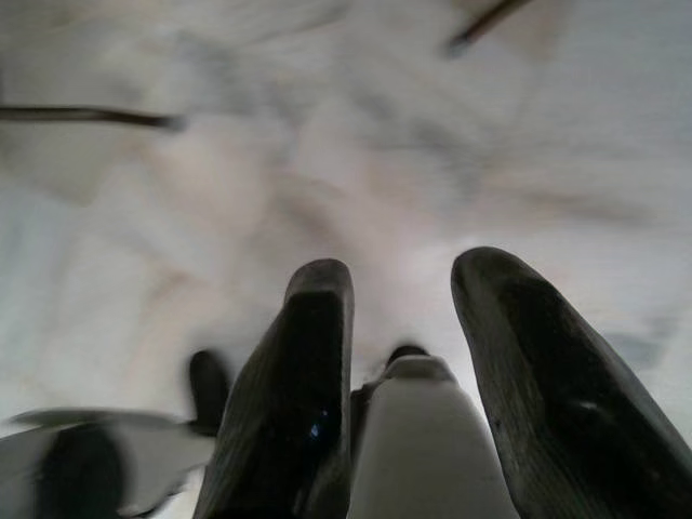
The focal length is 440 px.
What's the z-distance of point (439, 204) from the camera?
652 mm.
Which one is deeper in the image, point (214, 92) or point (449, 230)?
The more distant is point (214, 92).
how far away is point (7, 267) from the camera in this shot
It's 734 mm away.
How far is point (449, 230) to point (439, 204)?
The distance is about 42 mm.
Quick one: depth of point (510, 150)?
About 660 mm.
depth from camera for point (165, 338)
It's roughly 657 mm from the lens.
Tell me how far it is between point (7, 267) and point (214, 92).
About 462 mm, straight-line.
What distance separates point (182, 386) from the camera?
646 mm.
